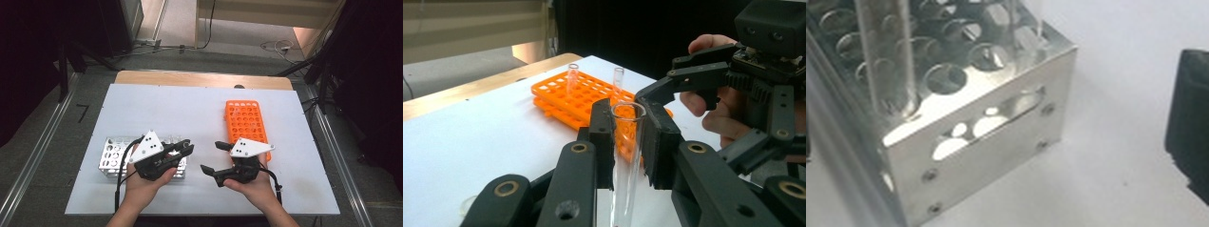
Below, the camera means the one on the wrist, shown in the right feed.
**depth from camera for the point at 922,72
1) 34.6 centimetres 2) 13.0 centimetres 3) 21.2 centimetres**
3

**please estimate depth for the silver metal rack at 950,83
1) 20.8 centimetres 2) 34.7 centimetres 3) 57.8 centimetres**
1

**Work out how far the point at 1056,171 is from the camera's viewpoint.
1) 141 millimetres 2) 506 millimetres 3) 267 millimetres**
3

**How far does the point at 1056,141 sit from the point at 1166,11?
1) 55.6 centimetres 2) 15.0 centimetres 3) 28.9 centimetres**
2

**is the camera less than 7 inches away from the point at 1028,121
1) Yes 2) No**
2

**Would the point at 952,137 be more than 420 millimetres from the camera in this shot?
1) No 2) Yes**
1

